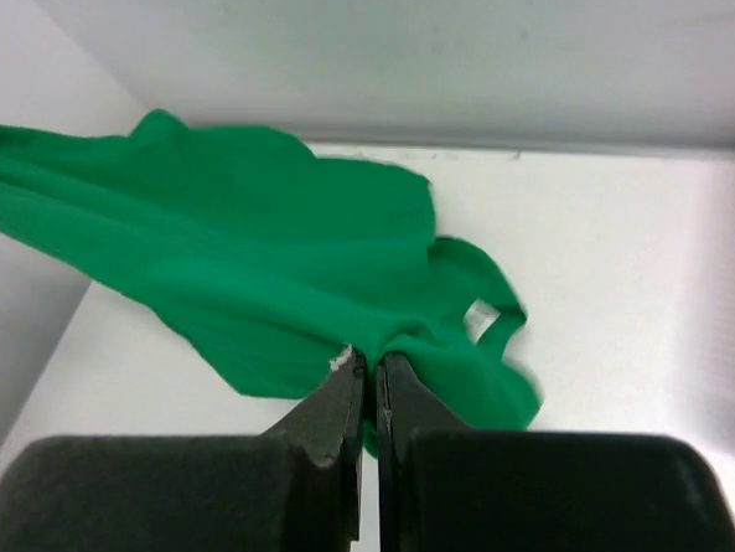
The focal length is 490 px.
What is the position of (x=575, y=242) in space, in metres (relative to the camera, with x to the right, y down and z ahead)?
(0.236, -0.038, 0.549)

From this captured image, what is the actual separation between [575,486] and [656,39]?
0.584 meters

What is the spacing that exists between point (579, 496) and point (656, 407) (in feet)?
1.650

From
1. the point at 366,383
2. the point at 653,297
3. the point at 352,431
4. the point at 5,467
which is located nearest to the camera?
the point at 352,431

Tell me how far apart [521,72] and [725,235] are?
285mm

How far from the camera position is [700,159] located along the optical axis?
0.539 meters

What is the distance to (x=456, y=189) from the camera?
639 millimetres

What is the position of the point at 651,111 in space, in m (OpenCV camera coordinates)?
(0.330, -0.191, 0.557)

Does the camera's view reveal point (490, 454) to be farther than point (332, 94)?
No

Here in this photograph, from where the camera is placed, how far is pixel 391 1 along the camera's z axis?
0.546 metres

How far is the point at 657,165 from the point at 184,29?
66.4cm

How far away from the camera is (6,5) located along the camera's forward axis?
2.453 feet

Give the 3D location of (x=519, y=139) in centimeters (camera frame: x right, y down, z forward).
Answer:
(21.1, -18.9, 67.1)

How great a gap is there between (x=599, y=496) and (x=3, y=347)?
1.018 meters

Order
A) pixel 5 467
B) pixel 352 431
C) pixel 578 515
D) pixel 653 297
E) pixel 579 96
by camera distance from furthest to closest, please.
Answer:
pixel 5 467, pixel 579 96, pixel 653 297, pixel 352 431, pixel 578 515

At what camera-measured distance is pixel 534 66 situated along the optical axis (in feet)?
1.829

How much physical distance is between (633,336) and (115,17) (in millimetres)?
833

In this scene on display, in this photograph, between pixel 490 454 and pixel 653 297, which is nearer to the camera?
pixel 490 454

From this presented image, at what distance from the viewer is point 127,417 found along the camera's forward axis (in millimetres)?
671

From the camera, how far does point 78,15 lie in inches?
30.05

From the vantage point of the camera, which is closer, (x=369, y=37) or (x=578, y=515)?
(x=578, y=515)

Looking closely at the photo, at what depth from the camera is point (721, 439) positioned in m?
0.422

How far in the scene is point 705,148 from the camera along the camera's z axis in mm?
569
